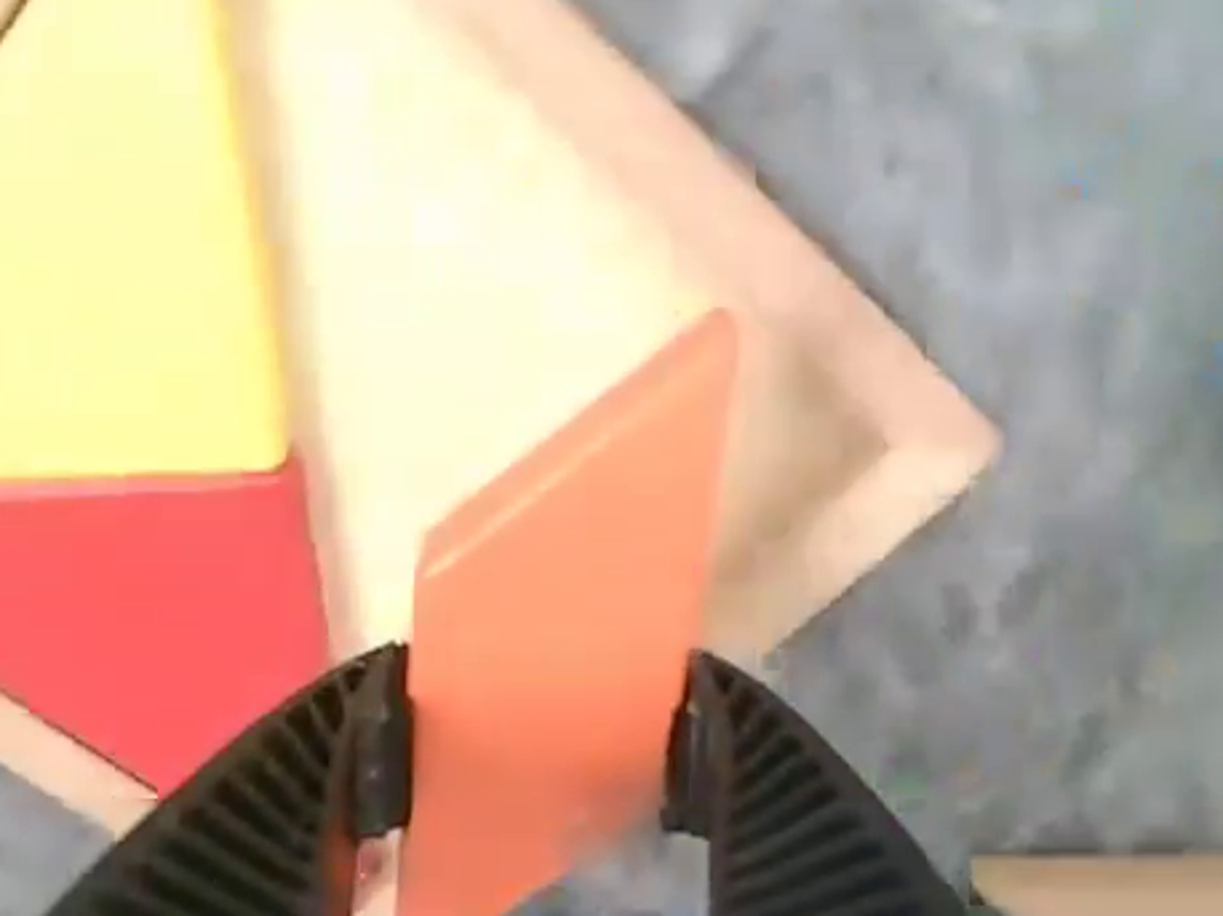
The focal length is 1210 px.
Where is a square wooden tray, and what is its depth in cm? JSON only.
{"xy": [863, 407], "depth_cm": 15.9}
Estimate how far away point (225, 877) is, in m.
0.095
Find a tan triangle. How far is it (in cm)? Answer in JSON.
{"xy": [1144, 914], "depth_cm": 19.2}
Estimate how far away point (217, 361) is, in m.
0.148
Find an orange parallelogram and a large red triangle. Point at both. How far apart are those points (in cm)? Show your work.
Orange parallelogram: pixel (556, 620), depth ≈ 12.5 cm
Large red triangle: pixel (65, 610), depth ≈ 16.2 cm
Offset across the image ≈ 6.4 cm
Depth offset = 16.2 − 12.5 = 3.7 cm
Straight-line distance = √(offset across the image² + depth offset²) = √(6.4² + 3.7²) = 7.4 cm
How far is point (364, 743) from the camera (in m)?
0.116
